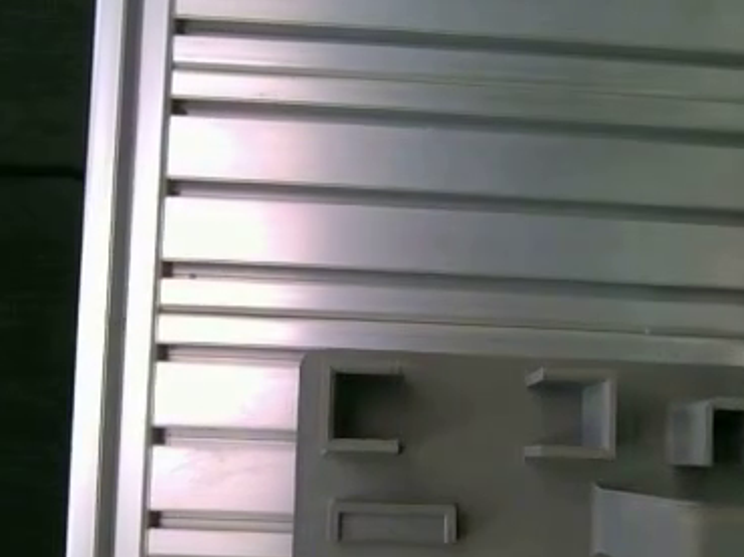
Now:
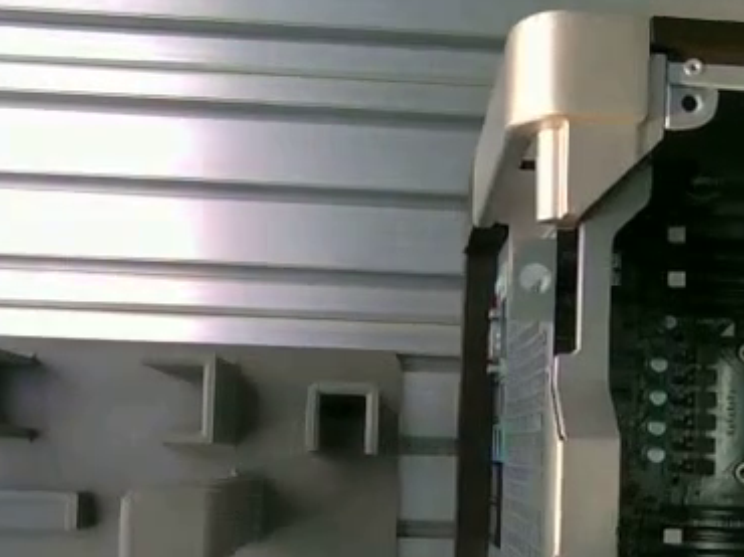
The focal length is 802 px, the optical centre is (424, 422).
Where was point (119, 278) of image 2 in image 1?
[477, 294]
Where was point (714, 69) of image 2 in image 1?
out of view
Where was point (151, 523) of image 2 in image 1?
[728, 540]
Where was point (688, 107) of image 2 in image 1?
out of view
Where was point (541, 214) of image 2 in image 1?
out of view
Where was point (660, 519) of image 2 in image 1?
out of view
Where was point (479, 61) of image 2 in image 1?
out of view
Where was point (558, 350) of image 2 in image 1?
out of view
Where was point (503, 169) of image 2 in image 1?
out of view
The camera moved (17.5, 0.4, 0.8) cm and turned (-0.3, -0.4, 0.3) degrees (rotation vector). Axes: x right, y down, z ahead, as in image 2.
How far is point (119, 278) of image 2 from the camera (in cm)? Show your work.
In image 1: (477, 294)
Lens distortion: small
Corrected for the turn = (477, 294) rotated by (0.3, 0.4, -0.3) degrees = (482, 289)
Shift in x = 482 − 119 = 363 px
Pixels from centre = 482 − 424 = 58 px
Depth = (focal length × move right − pixels from centre × move ahead) / shift = (802 × 17.5 − 58 × 0.8) / 363 = (14035 − 46.4) / 363 = 13988.6 / 363 = 38.5 cm
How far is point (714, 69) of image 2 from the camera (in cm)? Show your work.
In image 1: out of view, so can't triangulate
Depth by eye ≈ 22.2 cm
